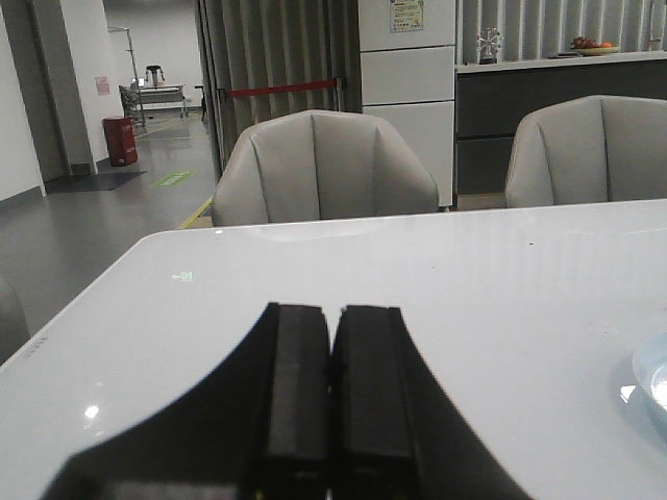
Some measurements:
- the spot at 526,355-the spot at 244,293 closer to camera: the spot at 526,355
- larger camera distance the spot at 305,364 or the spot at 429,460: the spot at 305,364
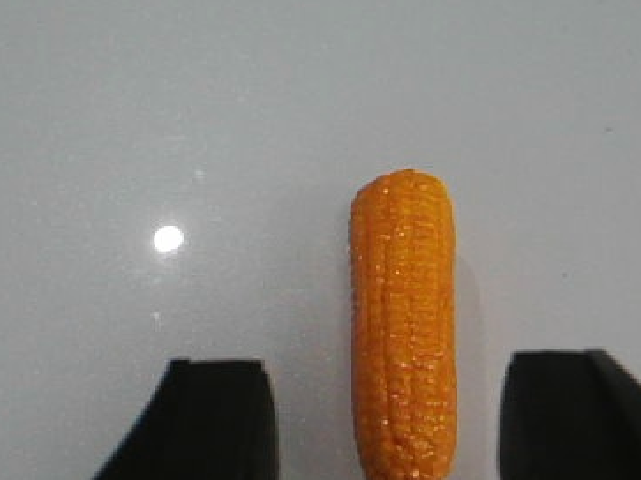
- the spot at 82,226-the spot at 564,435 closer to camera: the spot at 564,435
